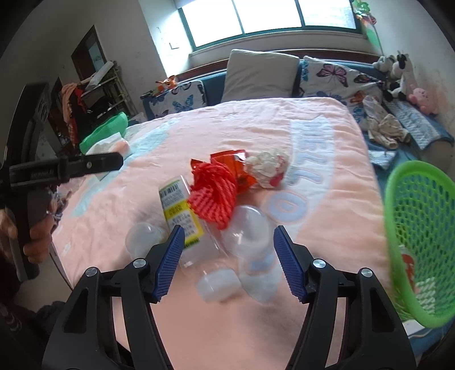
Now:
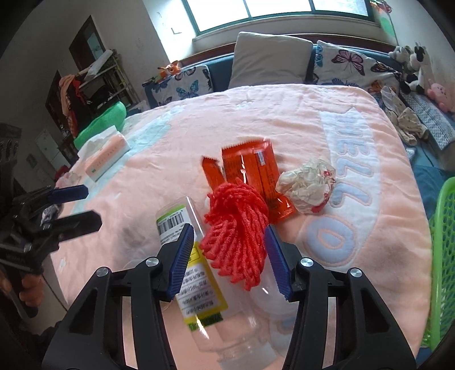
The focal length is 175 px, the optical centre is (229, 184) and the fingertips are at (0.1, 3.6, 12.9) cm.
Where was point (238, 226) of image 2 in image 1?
[214, 192]
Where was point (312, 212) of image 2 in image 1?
[271, 186]
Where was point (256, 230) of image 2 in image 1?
[226, 193]
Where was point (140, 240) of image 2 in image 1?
[143, 216]
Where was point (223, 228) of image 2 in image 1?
[203, 192]
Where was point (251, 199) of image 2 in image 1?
[223, 172]
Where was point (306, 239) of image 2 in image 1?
[268, 206]
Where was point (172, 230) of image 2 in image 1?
[170, 194]
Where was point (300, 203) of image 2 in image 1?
[259, 177]
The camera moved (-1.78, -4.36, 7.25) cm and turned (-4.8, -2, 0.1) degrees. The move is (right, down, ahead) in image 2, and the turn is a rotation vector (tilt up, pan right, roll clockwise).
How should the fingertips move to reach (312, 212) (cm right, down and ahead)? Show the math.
In image 1: (271, 186)
Lens distortion: small
Corrected for the turn = (271, 186) rotated by (4.8, 2, -0.1) degrees = (278, 171)
Disparity in y = 171 - 212 = -41 px
Pixels from centre = 171 - 184 = -13 px
Depth = (focal length * move down - pixels from centre * move ahead) / disparity = (175 * (-4.36) - (-13) * 7.25) / (-41) = (-763 - (-94.25)) / (-41) = -668.75 / (-41) = 16.3 cm
Right of the camera ≈ 8.5 cm
Down from the camera ≈ 2.9 cm
From the fingertips = (right, down, depth) - fingertips = (8.5, 2.9, 16.3) - (0.1, 3.6, 12.9) = (8.4, -0.7, 3.4) cm
If I closed now, would that point be between the fingertips? no
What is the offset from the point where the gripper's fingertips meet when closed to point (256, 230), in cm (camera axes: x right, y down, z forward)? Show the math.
In image 1: (226, 193)
Lens distortion: small
Corrected for the turn = (226, 193) rotated by (4.8, 2, -0.1) degrees = (232, 178)
Disparity in y = 178 - 230 = -52 px
Pixels from centre = 178 - 184 = -6 px
Depth = (focal length * move down - pixels from centre * move ahead) / disparity = (175 * (-4.36) - (-6) * 7.25) / (-52) = (-763 - (-43.5)) / (-52) = -719.5 / (-52) = 13.8 cm
Right of the camera ≈ 2.2 cm
Down from the camera ≈ 3.8 cm
From the fingertips = (right, down, depth) - fingertips = (2.2, 3.8, 13.8) - (0.1, 3.6, 12.9) = (2.1, 0.2, 0.9) cm
If I closed now, would that point be between the fingertips? maybe
